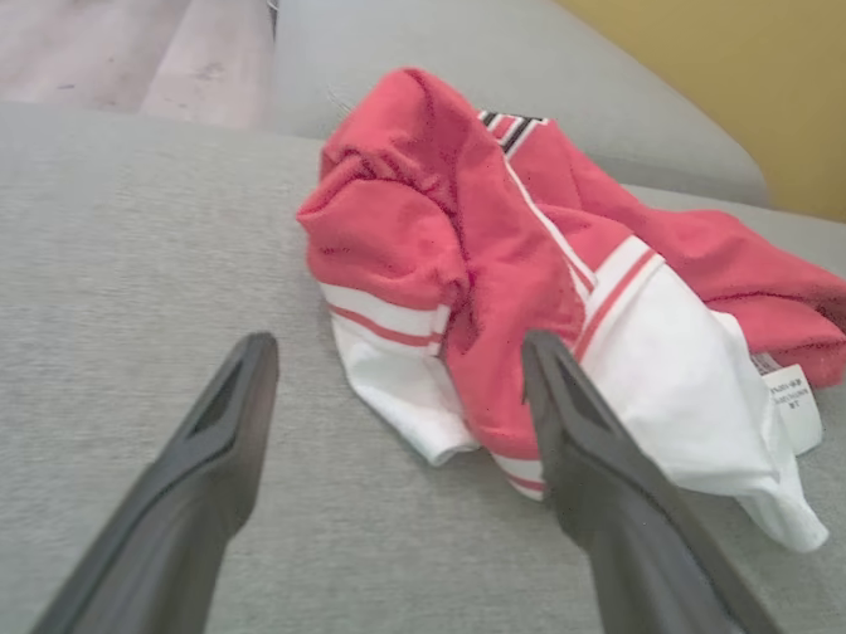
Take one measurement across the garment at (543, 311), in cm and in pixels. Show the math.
Actual span ~ 18.5 cm
Endpoints: (299, 219), (769, 397)
Span in pixels = sqrt((769 - 299)**2 + (397 - 219)**2) = 503 px
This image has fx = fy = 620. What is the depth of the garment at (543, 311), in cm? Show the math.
Distance = focal length * actual span / span in pixels = 620 * 18.5 / 503 = 22.8 cm
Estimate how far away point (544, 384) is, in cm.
9.6
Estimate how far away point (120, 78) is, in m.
1.317
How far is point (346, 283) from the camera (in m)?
0.215
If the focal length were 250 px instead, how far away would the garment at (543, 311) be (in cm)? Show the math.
Distance = focal length * actual span / span in pixels = 250 * 18.5 / 503 = 9.2 cm
